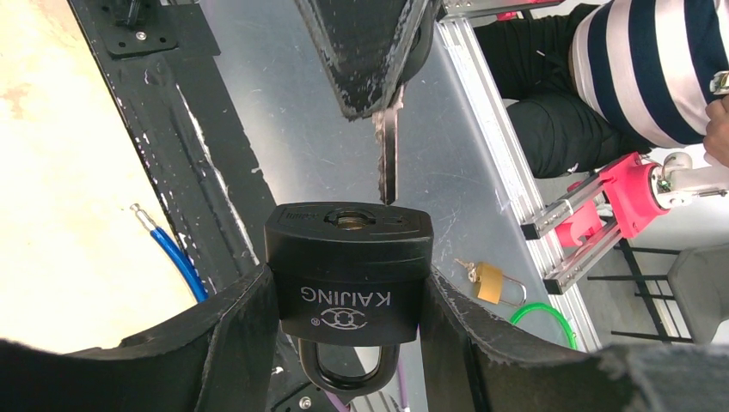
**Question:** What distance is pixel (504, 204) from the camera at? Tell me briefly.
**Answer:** Roughly 0.647 metres from the viewpoint.

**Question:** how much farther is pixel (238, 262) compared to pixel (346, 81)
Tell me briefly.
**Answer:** Something like 0.315 metres.

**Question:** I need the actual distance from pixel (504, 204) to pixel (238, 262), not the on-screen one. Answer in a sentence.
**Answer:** They're about 0.454 metres apart.

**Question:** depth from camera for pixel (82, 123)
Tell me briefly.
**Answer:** Roughly 0.364 metres.

